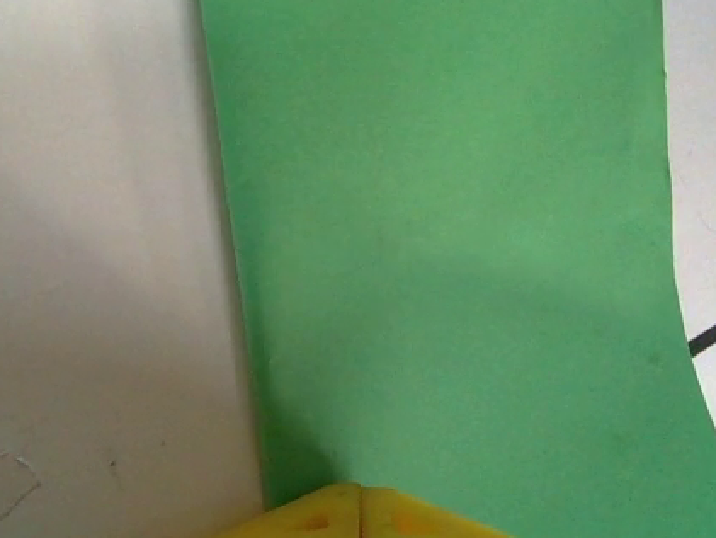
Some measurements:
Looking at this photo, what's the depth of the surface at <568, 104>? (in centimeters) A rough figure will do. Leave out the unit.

12

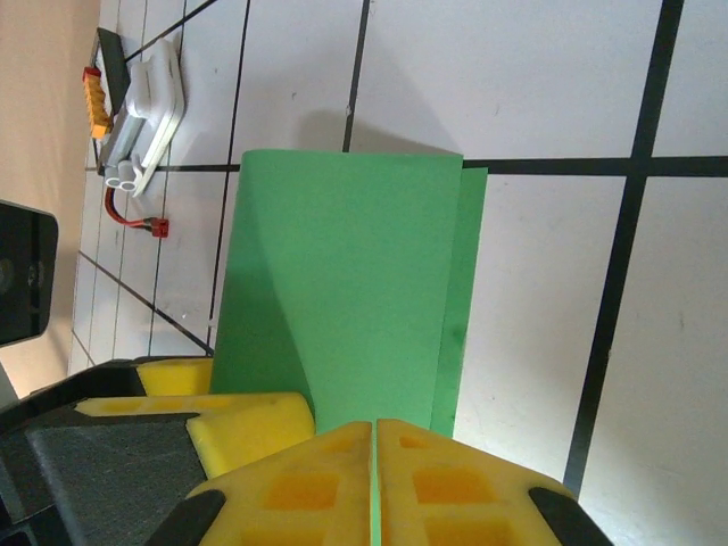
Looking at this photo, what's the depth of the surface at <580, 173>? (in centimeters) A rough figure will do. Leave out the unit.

10

